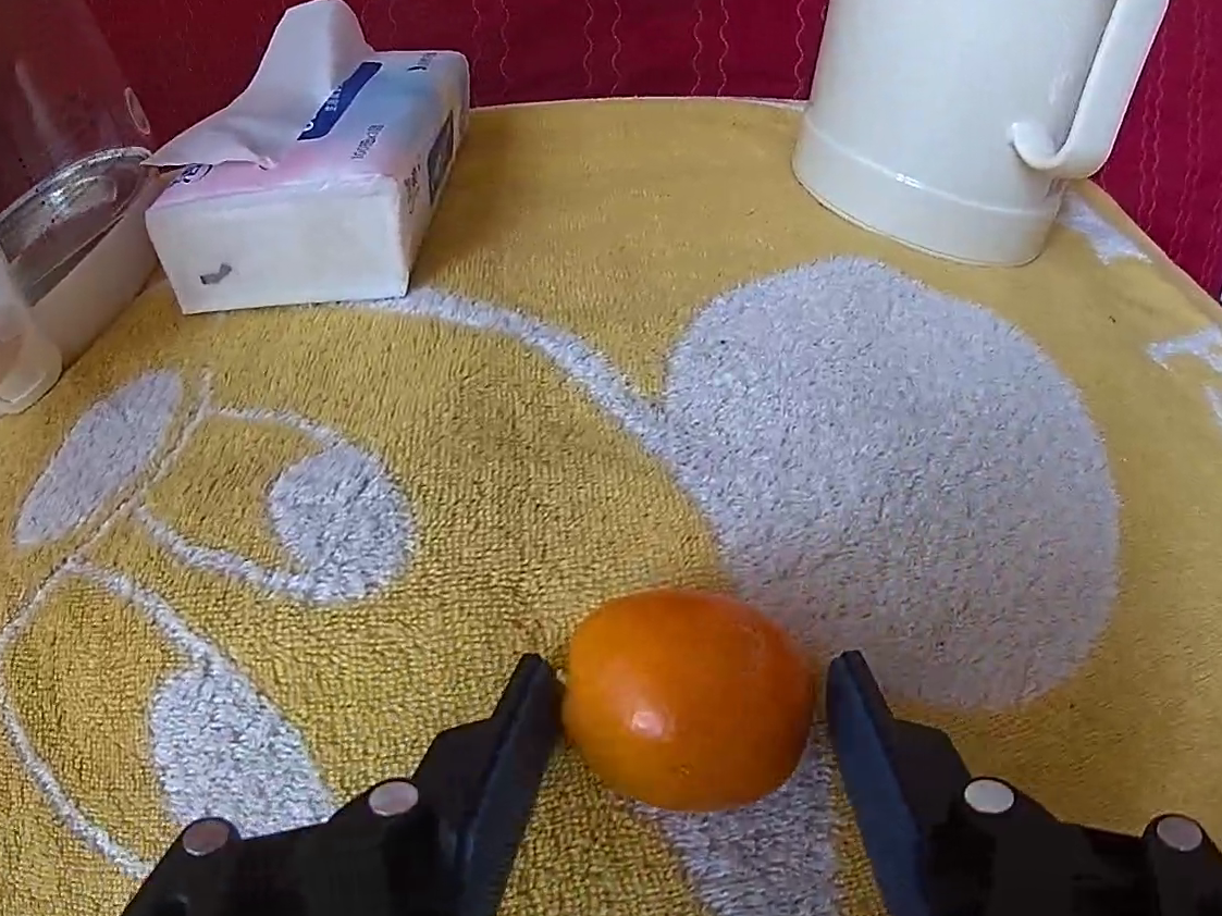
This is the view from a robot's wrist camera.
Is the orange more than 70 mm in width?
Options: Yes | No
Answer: No
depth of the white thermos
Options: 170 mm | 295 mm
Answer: 170 mm
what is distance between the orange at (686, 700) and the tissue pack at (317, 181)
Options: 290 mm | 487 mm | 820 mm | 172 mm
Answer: 172 mm
